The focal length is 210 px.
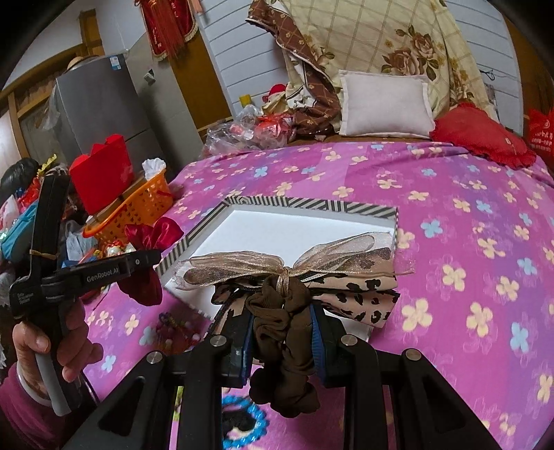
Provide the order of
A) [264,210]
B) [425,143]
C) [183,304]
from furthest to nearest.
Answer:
1. [425,143]
2. [264,210]
3. [183,304]

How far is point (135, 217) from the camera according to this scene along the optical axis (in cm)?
50.2

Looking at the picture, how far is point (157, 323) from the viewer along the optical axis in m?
0.28

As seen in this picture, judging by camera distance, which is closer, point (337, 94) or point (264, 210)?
point (264, 210)

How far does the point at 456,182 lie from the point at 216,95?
1.35 metres

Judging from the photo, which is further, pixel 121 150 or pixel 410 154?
pixel 121 150

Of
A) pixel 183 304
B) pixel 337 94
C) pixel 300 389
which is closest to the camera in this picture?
pixel 300 389

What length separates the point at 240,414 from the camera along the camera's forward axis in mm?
152

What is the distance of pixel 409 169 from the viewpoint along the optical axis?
0.39m

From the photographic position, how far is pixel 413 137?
24.27 inches

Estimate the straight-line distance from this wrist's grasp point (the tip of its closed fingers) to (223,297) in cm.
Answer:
3.7

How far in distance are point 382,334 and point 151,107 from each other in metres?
2.00

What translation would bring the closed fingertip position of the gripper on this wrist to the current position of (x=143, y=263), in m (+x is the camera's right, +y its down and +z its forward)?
(-0.142, -0.019, 0.062)

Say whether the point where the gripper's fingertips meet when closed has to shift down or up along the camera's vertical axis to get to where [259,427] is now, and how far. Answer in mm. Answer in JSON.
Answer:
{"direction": "down", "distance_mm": 128}

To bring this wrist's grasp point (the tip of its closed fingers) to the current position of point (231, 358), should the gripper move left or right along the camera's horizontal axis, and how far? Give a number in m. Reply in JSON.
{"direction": "left", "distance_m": 0.019}

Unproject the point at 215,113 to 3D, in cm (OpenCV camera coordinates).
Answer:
(-41.4, -87.1, 116.0)

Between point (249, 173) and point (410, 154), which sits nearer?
point (410, 154)

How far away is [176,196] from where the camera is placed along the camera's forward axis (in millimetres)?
652

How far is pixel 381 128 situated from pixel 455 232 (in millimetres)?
634

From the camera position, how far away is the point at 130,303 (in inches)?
12.98

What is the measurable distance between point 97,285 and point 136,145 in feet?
4.60

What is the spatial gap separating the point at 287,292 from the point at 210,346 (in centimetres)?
5.4

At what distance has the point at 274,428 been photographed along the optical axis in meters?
0.14

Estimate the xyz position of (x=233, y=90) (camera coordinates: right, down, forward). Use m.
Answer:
(-0.274, -0.940, 1.021)

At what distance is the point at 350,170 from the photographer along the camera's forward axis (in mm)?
416

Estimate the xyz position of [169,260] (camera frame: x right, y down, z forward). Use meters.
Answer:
(-0.190, 0.024, 0.337)

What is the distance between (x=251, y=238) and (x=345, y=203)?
0.531 feet
